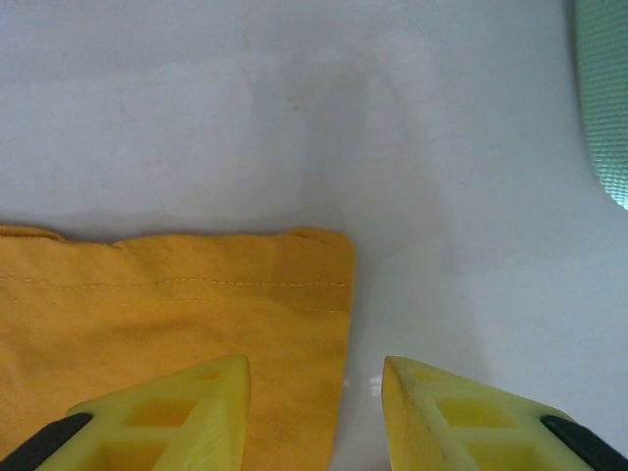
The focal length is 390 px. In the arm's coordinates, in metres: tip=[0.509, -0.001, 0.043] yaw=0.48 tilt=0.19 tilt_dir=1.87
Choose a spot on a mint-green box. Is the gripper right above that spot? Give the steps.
Mint-green box: pixel (605, 99)
Going straight down, the gripper lands at: (315, 330)
Error right in the image ≈ 0.067 m
Error up in the image ≈ 0.063 m
Image right, in the arm's axes = (cos(yaw), sin(yaw)) = (cos(0.48), sin(0.48)) = (0.887, 0.462)
Image up, in the arm's axes = (-sin(yaw), cos(yaw)) = (-0.462, 0.887)
Move = error right × image right + error up × image up = 0.067 × (0.887, 0.462) + 0.063 × (-0.462, 0.887) = (0.030, 0.087) m
Target = tip + move = (0.509, -0.001) + (0.030, 0.087) = (0.539, 0.086) m
Distance to move = √(0.030² + 0.087²) = 0.092 m
Lined up (within 0.02 m)? 0.092 ≥ 0.02, so no
